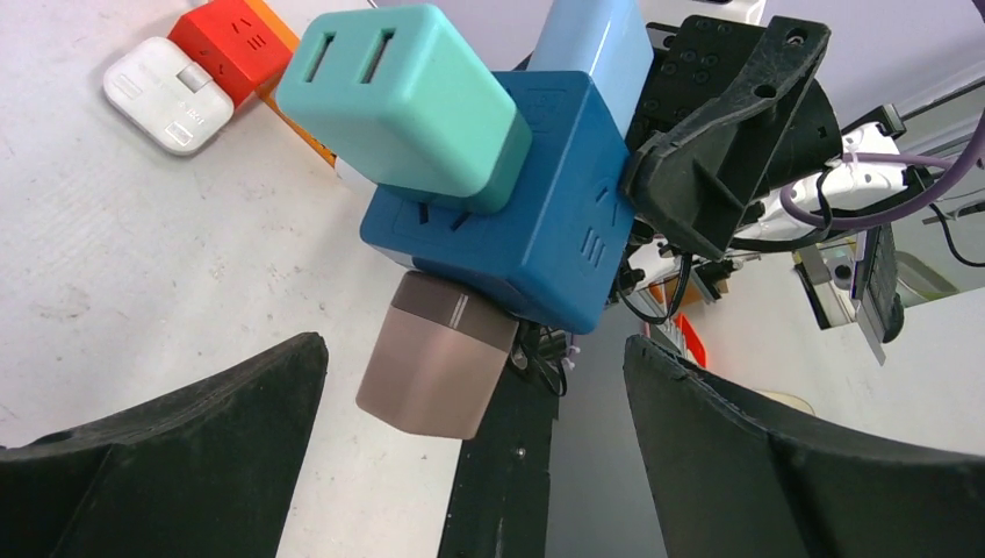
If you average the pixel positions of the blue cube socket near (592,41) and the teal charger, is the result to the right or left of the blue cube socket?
left
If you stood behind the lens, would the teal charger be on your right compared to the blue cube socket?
no
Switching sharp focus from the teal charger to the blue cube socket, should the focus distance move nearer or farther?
farther
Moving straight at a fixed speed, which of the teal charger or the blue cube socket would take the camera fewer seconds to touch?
the teal charger
